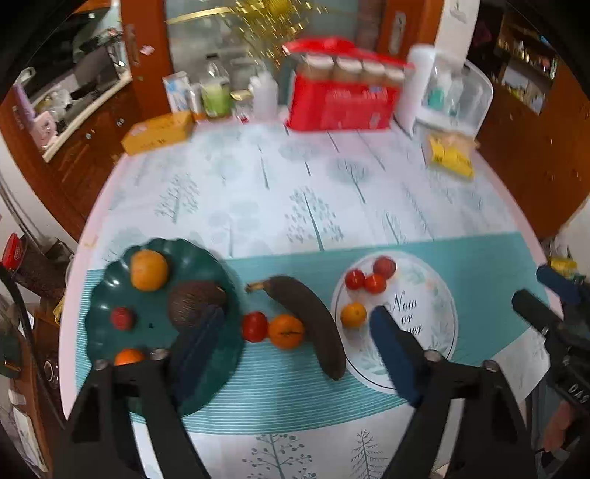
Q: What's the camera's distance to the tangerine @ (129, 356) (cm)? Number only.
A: 19
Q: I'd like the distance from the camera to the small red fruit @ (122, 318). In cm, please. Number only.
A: 22
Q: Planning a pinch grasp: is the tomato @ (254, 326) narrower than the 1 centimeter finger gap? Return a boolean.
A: false
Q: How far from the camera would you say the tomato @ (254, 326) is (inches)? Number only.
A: 9
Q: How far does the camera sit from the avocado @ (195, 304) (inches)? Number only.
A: 8
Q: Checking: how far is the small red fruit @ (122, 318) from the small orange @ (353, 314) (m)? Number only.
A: 0.28
